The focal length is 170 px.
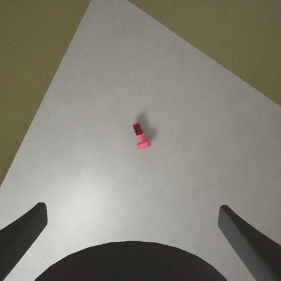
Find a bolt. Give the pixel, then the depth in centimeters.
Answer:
[141,137], 33.7 centimeters

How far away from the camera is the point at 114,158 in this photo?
0.368 metres

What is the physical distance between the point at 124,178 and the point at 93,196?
83mm

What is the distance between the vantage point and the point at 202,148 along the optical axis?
1.174 ft

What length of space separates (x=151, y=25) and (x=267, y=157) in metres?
0.350

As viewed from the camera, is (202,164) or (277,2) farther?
(277,2)

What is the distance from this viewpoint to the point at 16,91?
1081mm

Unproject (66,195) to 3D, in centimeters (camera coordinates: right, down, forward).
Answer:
(-16.5, 12.3, 38.9)

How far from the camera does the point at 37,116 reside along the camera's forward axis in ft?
1.166

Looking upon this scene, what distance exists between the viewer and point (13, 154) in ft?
3.826

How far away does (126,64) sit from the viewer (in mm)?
330

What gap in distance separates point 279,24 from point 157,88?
112.3 centimetres

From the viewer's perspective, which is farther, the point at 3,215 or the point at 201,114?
the point at 3,215

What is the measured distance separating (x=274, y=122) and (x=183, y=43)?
9.39 inches

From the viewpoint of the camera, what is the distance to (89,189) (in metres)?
0.385

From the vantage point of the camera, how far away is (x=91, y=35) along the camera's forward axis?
322 mm

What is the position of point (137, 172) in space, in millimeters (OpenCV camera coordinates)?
(-5, 69, 373)

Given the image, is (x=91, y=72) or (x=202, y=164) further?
(x=202, y=164)
